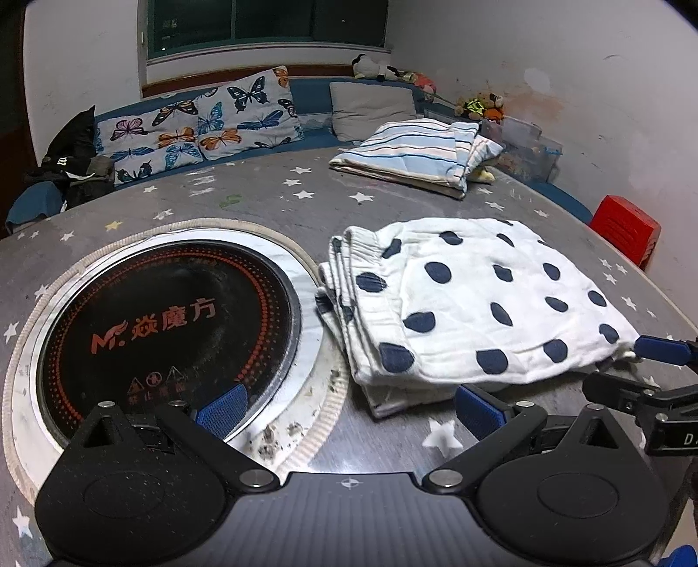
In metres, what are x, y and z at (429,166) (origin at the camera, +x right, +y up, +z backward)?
(0.111, 0.203, -0.435)

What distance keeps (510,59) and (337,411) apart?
240.4 cm

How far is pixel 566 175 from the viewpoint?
153.5cm

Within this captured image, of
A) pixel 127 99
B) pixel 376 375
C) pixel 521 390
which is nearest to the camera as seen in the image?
pixel 376 375

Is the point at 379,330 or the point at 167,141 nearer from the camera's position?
the point at 379,330

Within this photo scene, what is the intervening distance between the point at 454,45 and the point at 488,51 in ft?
1.173

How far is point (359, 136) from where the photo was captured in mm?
1881

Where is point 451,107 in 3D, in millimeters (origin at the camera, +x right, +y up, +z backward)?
(735, 1471, -2013)

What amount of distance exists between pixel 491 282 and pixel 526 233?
132 millimetres

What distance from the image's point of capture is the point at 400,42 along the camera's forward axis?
229.9 centimetres

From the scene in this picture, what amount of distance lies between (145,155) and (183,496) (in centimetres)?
185.2

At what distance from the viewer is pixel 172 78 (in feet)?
5.308

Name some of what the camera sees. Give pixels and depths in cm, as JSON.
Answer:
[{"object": "cooktop", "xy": [165, 322], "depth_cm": 23.6}, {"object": "worktop", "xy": [271, 196], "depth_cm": 39.7}]

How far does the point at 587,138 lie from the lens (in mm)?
1307

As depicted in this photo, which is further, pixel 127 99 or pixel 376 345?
pixel 127 99

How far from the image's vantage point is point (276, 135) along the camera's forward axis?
5.487 ft

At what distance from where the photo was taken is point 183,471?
0.189ft

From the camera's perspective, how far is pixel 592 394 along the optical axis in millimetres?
160
